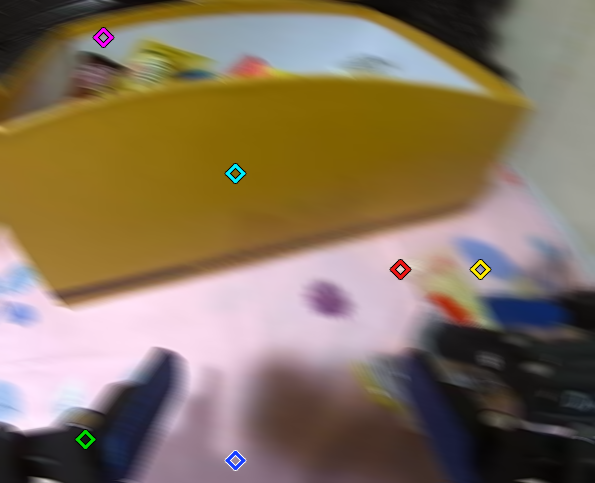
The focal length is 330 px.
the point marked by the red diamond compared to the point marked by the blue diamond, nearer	point marked by the blue diamond
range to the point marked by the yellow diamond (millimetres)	229
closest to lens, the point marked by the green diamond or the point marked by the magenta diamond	point marked by the green diamond
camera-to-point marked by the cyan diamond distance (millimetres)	140
